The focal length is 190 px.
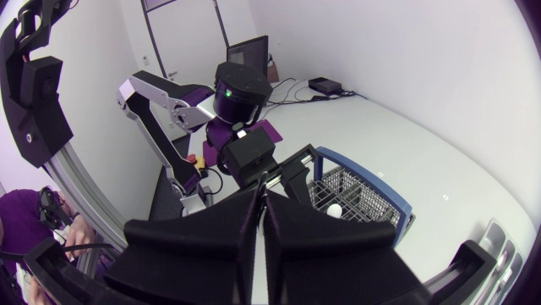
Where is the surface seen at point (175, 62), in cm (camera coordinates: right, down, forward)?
(-126.3, -116.2, 240.0)

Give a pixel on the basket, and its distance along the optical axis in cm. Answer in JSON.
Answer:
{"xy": [363, 199], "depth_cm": 32.8}

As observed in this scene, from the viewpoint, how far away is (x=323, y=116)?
35.31 inches

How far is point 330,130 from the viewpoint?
782 millimetres

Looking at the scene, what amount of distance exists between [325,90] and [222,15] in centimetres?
212.3

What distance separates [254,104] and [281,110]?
2.875ft

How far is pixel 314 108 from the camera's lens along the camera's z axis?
3.239 ft

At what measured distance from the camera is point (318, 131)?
790 millimetres

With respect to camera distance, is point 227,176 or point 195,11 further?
point 195,11

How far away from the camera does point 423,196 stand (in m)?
0.38

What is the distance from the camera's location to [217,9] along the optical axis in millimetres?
2204

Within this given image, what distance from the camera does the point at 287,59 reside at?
1847 mm

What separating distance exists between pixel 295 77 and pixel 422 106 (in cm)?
140.0

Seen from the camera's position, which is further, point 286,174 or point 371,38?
point 371,38

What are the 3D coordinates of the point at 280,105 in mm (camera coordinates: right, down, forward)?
(105, -225, 1144)

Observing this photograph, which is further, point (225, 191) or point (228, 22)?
point (228, 22)

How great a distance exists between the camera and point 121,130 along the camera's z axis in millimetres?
1559

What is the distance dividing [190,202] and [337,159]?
1.316 ft
